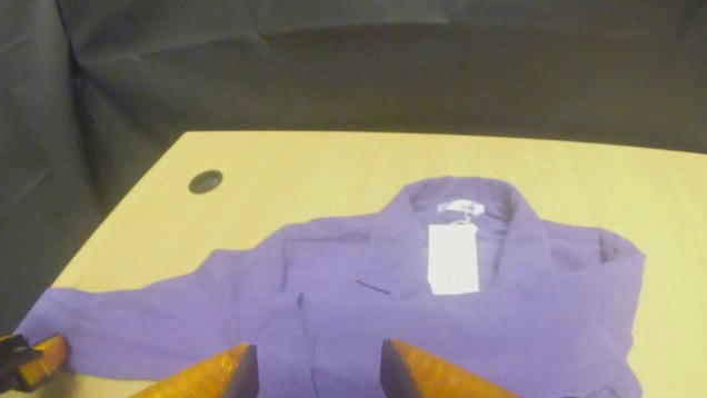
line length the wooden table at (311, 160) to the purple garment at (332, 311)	0.275 m
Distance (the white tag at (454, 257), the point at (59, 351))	0.433 m
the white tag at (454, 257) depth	0.340 m
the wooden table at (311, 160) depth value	0.506 m
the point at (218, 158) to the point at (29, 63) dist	0.559 m
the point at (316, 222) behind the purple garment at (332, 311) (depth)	0.086 m
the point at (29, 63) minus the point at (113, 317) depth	0.175 m
